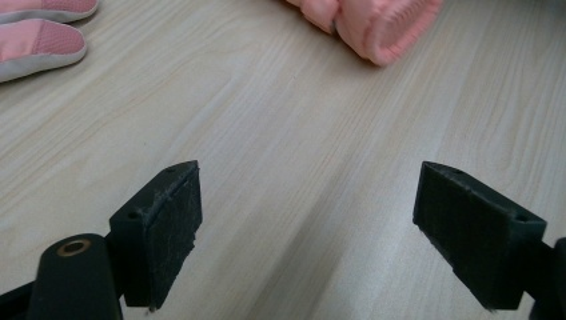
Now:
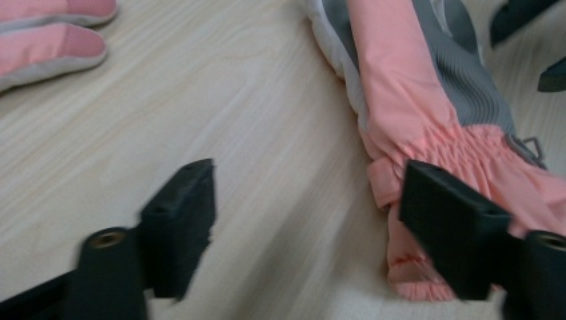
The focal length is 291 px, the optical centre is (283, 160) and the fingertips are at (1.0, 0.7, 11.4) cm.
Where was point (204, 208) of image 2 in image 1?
[186, 212]
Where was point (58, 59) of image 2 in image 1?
[33, 56]
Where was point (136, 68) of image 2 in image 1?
[118, 64]
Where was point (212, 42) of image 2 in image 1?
[197, 36]
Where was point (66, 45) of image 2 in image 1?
[41, 42]
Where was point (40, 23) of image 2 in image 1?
[14, 19]
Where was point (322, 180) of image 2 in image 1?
[309, 177]
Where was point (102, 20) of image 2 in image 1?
[81, 15]
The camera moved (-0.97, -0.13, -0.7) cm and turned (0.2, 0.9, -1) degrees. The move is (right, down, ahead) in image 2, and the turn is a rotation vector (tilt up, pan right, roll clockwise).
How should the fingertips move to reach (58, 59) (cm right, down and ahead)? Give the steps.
Match in image 1: (33, 56)
Lens distortion: small
With the camera's turn undone = (33, 56) rotated by (-0.2, -0.9, 1) degrees = (27, 51)
Disparity in x = 27 - 58 = -31 px
Pixels from centre = 27 - 283 = -256 px
Depth = (focal length * move right - pixels from centre * move ahead) / disparity = (291 * (-0.97) - (-256) * (-0.7)) / (-31) = (-282.27 - 179.2) / (-31) = -461.47 / (-31) = 14.9 cm
Right of the camera: about -11.7 cm
Down from the camera: about -5.2 cm
From the fingertips = (right, down, depth) - fingertips = (-11.7, -5.2, 14.9) - (1.0, 0.7, 11.4) = (-12.7, -5.9, 3.5) cm
Would closing now pinch that exact spot? no
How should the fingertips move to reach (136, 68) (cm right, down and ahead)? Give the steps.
Match in image 1: (118, 64)
Lens distortion: small
With the camera's turn undone = (118, 64) rotated by (-0.2, -0.9, 1) degrees = (114, 61)
Disparity in x = 114 - 136 = -22 px
Pixels from centre = 114 - 283 = -169 px
Depth = (focal length * move right - pixels from centre * move ahead) / disparity = (291 * (-0.97) - (-169) * (-0.7)) / (-22) = (-282.27 - 118.3) / (-22) = -400.57 / (-22) = 18.2 cm
Right of the camera = (x - centre x) * depth / focal length = (136 - 283) * 18.2 / 291 = -9.2 cm
Down from the camera = (y - centre y) * depth / focal length = (68 - 160) * 18.2 / 291 = -5.8 cm
From the fingertips = (right, down, depth) - fingertips = (-9.2, -5.8, 18.2) - (1.0, 0.7, 11.4) = (-10.2, -6.5, 6.8) cm
Would closing now pinch that exact spot? no
